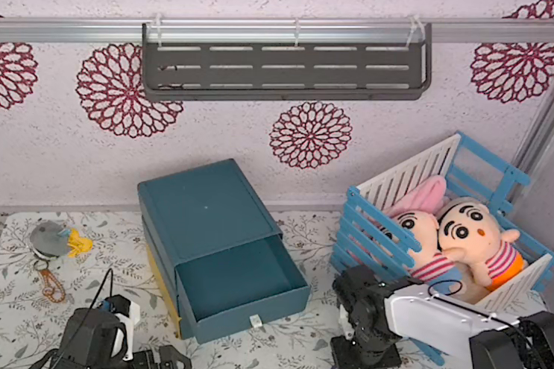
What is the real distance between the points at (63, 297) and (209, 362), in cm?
32.1
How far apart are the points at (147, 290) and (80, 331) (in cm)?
46.6
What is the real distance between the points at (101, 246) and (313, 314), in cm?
46.4
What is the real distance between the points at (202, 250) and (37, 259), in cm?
43.0
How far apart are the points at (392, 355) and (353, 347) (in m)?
0.08
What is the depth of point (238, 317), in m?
0.81
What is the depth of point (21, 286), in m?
1.11
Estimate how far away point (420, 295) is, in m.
0.70
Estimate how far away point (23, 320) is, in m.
1.06
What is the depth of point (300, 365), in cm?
99.7
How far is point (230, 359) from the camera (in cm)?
100.6
